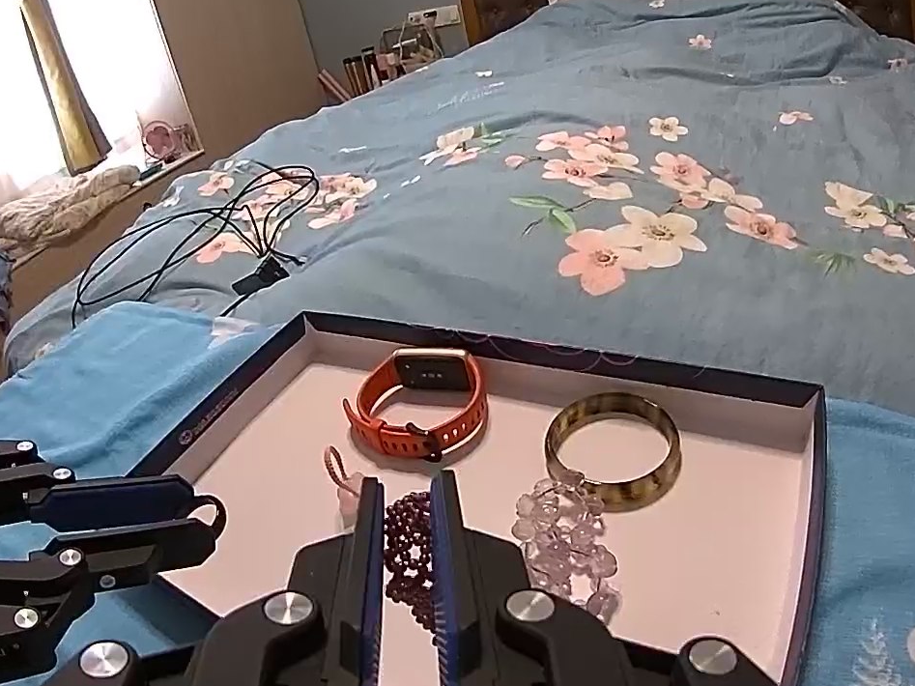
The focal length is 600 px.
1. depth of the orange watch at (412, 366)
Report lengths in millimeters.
320
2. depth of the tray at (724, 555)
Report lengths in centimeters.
19.9
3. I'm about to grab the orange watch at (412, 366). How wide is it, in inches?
2.7
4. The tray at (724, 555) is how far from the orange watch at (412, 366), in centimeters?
18.5
